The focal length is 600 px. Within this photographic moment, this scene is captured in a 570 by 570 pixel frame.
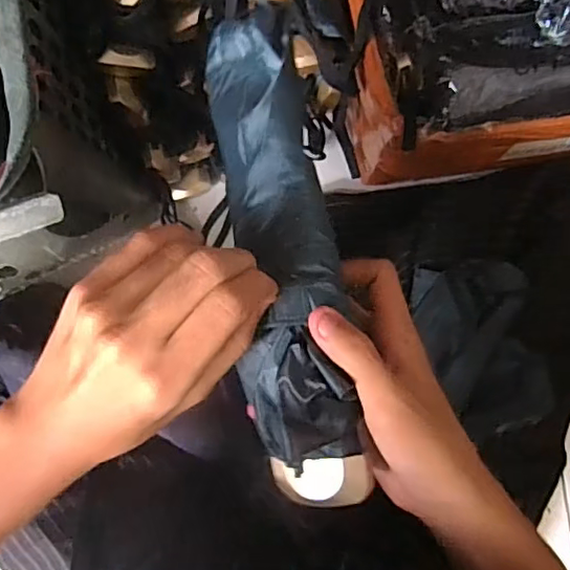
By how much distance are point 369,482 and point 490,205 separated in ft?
0.930

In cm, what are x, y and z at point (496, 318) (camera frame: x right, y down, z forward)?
(16.2, 2.5, 46.3)

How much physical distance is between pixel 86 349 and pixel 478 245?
33.1cm

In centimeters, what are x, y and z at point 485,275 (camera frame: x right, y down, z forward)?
(15.5, -0.8, 46.5)

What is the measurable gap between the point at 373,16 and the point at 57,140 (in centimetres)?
24.2

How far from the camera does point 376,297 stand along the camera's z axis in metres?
0.316

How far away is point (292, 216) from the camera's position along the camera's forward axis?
0.289 meters

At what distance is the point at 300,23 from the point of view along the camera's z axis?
0.452 m

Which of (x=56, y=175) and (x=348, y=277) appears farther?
(x=56, y=175)

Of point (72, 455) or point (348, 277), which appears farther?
point (348, 277)

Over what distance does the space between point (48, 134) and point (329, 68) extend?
0.747 feet

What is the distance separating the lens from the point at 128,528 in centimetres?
51.4

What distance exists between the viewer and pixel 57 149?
14.61 inches

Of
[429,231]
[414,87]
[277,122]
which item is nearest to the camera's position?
[277,122]

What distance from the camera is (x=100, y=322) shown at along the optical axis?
0.792 ft

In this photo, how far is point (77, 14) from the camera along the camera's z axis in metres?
0.415

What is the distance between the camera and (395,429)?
27.9 cm

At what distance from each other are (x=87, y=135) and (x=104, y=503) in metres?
0.311

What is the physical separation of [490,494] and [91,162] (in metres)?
0.335

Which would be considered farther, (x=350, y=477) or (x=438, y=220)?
(x=438, y=220)

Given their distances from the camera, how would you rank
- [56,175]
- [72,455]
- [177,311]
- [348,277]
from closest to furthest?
1. [177,311]
2. [72,455]
3. [348,277]
4. [56,175]

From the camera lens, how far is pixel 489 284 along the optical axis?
0.464 metres

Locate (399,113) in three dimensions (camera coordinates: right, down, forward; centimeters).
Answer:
(8.4, -12.5, 44.1)
